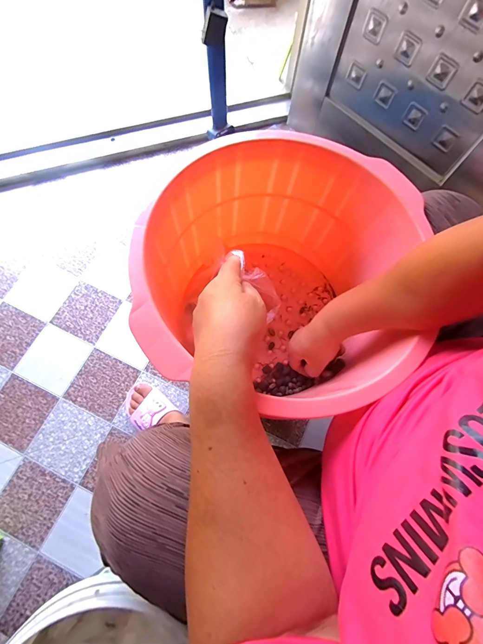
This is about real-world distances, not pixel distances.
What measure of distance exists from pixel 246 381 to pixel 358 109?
2.802 feet

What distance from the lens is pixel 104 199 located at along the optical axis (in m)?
0.916

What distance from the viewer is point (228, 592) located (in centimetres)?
21.4

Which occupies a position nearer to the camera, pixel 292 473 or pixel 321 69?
pixel 292 473

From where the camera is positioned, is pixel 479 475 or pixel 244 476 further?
pixel 244 476

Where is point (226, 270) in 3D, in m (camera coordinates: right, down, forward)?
(-0.016, -0.053, 0.325)

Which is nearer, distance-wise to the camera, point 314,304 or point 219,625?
point 219,625

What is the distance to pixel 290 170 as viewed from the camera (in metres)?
0.458

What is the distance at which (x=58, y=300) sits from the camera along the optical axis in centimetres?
82.4

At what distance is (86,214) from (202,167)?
0.645 meters

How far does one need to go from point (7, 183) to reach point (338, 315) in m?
1.029

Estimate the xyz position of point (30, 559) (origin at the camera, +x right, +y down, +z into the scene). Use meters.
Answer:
(-0.429, 0.483, 0.642)

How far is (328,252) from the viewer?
558mm

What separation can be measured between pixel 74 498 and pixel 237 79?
1.691m

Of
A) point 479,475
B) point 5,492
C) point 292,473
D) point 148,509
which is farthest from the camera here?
point 5,492

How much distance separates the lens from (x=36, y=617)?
370 mm

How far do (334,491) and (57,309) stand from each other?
0.791 m

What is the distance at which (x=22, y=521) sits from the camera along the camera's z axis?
2.184ft

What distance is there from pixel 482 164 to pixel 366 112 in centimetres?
45.5

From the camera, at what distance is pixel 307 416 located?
30.6 centimetres

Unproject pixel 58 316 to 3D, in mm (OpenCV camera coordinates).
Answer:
(-472, -15, 813)

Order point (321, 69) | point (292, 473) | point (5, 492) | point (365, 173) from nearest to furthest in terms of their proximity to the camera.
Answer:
1. point (292, 473)
2. point (365, 173)
3. point (5, 492)
4. point (321, 69)

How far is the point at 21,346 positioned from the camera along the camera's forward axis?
0.784 m
